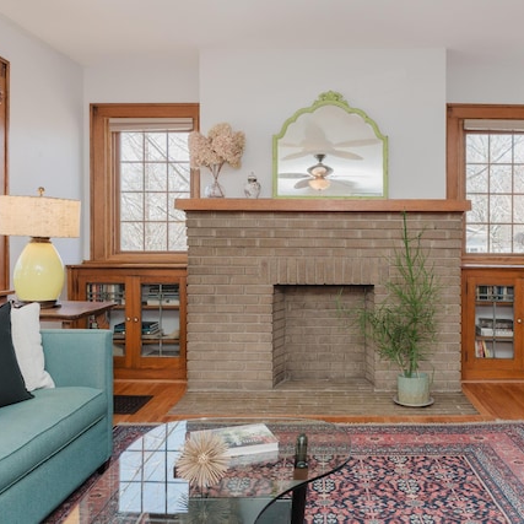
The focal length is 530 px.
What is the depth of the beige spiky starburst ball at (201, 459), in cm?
163.5
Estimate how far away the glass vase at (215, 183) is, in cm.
397.5
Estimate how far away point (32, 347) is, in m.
2.312
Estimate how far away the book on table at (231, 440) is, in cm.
182.3
